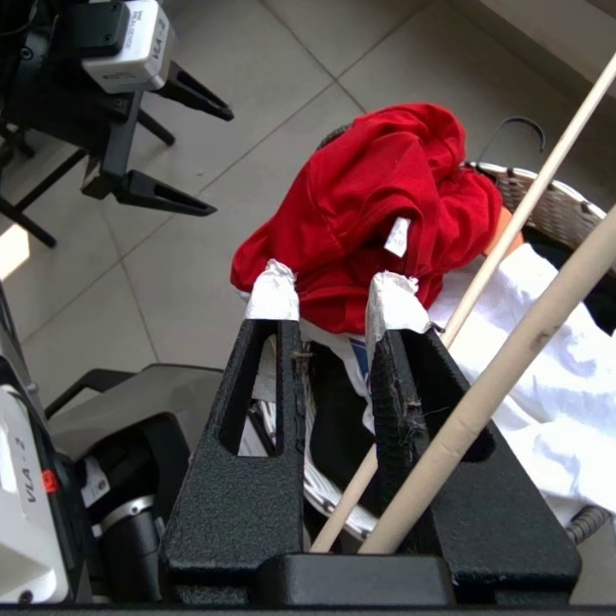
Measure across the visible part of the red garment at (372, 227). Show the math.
True span ≈ 16.4 cm
Edge pixels: (305, 164), (439, 291)
Span in pixels = √((439 − 305)² + (291 − 164)²) = 185 px
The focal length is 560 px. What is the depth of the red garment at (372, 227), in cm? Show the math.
Distance = focal length × true span ÷ span in pixels = 560 × 16.4 ÷ 185 = 49.6 cm
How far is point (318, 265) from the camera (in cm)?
50.2
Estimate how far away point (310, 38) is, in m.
1.207
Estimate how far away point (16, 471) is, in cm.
50.2
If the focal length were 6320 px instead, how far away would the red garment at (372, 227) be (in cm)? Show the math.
Distance = focal length × true span ÷ span in pixels = 6320 × 16.4 ÷ 185 = 560.3 cm
